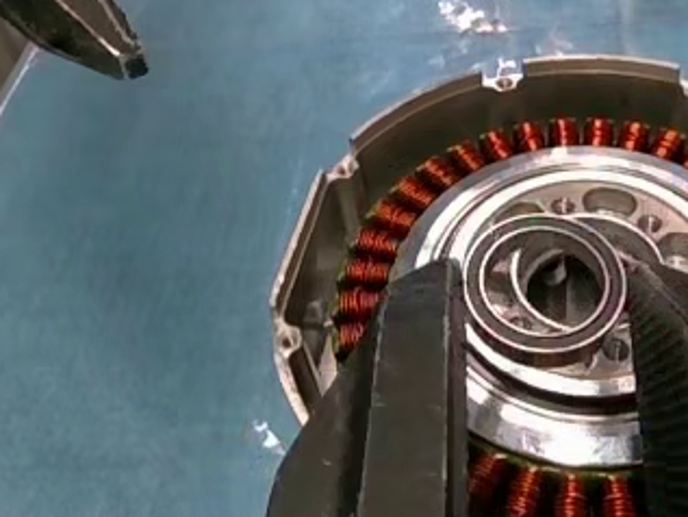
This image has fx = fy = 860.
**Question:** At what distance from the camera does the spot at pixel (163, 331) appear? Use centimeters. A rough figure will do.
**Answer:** About 17 cm.

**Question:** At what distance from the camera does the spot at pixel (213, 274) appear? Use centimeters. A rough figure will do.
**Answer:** About 18 cm.

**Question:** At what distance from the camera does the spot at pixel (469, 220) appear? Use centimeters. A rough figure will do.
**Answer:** About 14 cm.

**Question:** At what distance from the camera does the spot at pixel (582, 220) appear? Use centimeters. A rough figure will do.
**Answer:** About 13 cm.

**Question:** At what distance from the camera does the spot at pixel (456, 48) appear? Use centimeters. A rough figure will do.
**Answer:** About 21 cm.

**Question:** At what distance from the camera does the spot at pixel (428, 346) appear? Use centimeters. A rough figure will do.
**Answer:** About 8 cm.

